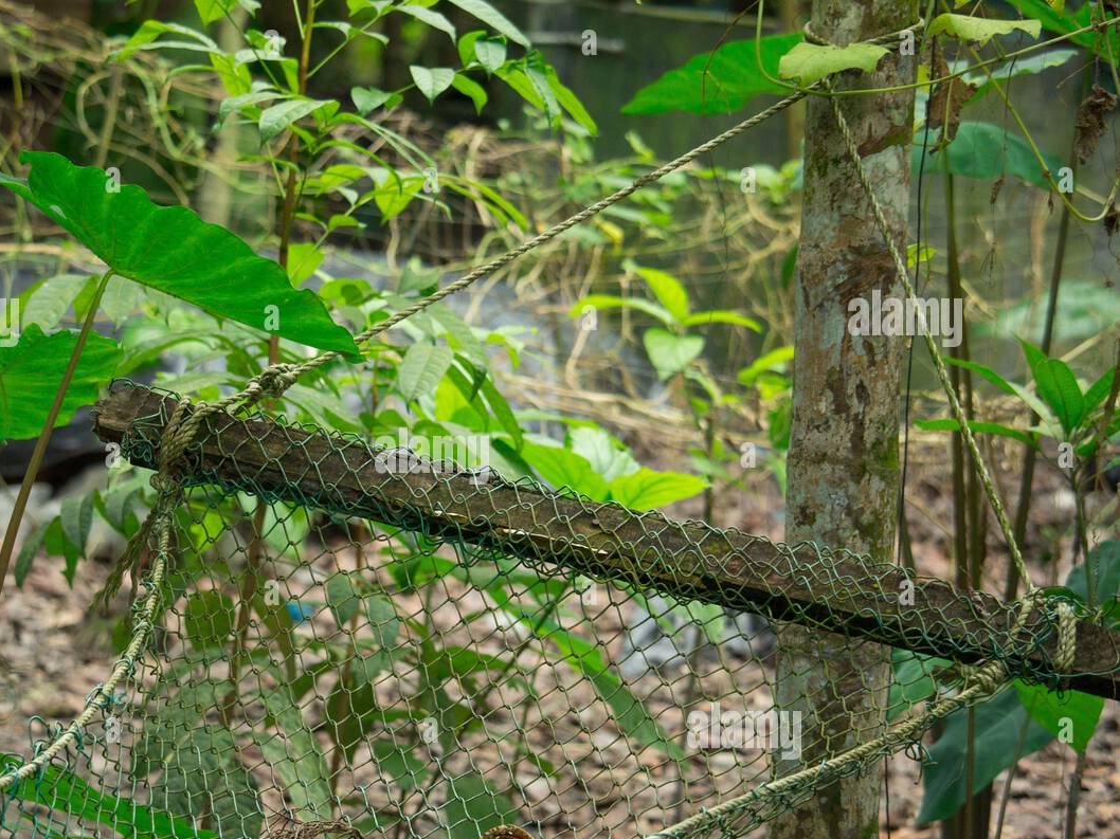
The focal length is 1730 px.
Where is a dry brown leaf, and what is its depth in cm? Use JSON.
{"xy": [946, 102], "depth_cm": 164.3}
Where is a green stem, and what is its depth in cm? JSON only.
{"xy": [15, 530], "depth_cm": 155.2}
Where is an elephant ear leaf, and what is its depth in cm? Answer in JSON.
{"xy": [172, 251], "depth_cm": 140.6}
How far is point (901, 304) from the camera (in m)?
1.60
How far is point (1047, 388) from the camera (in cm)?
164.3
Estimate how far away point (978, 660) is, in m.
1.45
